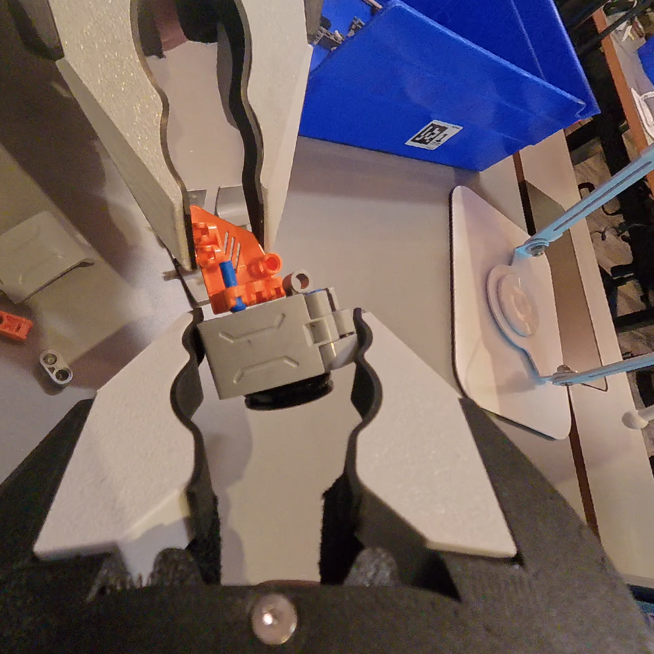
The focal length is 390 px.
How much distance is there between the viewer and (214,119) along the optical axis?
0.248m

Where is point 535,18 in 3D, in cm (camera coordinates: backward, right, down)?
(-41.4, 19.0, -28.7)

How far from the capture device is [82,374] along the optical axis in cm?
15.6

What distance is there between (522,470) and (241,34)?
13.3 centimetres

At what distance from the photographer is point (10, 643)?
1.67 inches

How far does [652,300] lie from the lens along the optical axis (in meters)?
2.268

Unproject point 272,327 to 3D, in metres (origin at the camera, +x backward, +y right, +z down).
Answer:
(-0.112, -0.017, 0.000)

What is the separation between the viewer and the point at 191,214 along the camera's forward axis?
12.2cm

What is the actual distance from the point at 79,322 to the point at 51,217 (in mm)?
45

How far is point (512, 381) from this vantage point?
36.3 centimetres

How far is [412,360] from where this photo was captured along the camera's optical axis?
0.108 metres

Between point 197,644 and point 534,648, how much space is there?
0.141ft

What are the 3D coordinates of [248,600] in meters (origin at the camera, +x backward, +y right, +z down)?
(-0.048, -0.011, 0.036)

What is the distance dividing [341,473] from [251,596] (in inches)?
7.17

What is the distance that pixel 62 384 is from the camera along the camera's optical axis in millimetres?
144

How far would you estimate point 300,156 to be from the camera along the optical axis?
0.288 m
